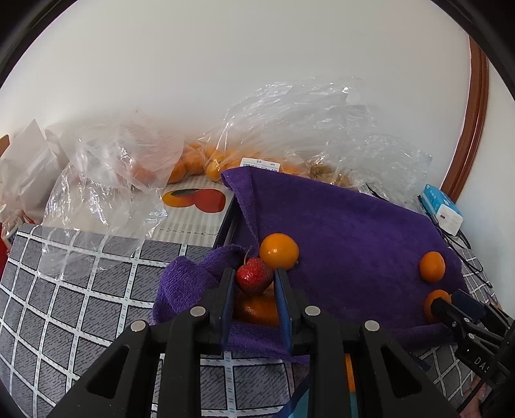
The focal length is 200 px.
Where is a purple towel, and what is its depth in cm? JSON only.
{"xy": [362, 246], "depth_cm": 21.8}
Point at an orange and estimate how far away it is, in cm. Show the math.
Position in the image: (277, 250)
Edges: (265, 237), (293, 265)
Size in the image = sqrt((293 - 265)^2 + (265 - 237)^2) = 40 px
Actual size ≈ 3.4 cm
Depth = focal length * actual size / size in the image = 200 * 3.4 / 40 = 17.0 cm
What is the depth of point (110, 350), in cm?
4.7
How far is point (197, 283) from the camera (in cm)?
10.9
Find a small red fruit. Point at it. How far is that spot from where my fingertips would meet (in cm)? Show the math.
Where the fingertips would meet: pixel (254, 274), depth ≈ 13.1 cm
Small red fruit: pixel (254, 276), depth ≈ 10.9 cm
Forward = object depth - fingertip depth = 10.9 - 13.1 = -2.2 cm
Right of the fingertips ≈ 0.0 cm
Down from the fingertips ≈ -0.5 cm
Total distance = sqrt(forward^2 + right^2 + down^2) = sqrt((-2.2)^2 + 0.0^2 + (-0.5)^2) = 2.3 cm
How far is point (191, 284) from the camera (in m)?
0.108
